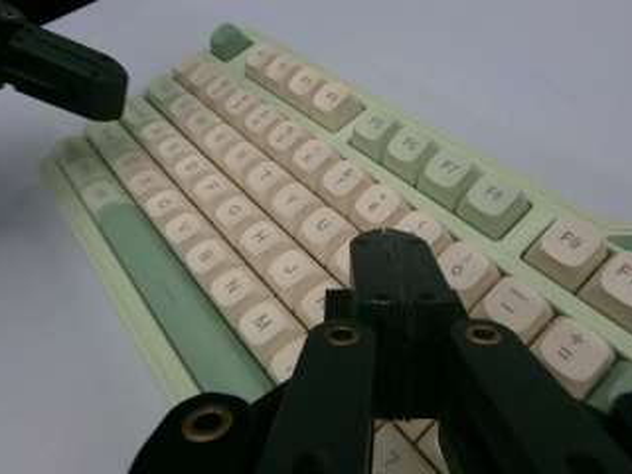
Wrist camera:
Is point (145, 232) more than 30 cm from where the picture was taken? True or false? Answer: false
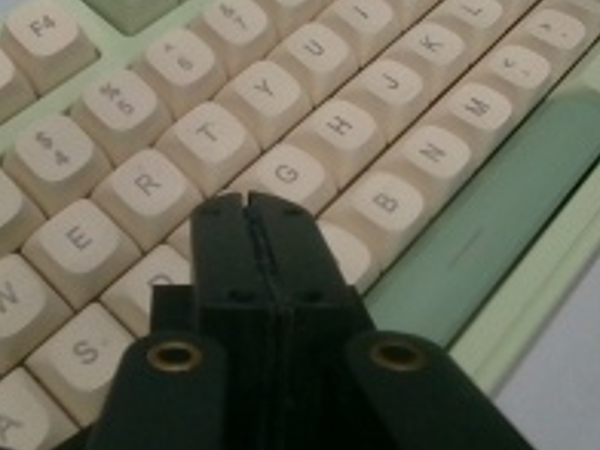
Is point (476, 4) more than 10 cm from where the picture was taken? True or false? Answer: true
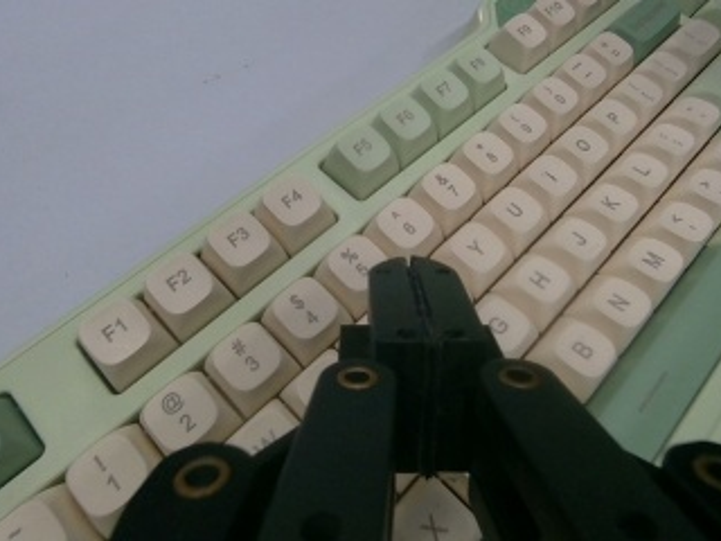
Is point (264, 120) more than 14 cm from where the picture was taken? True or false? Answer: true
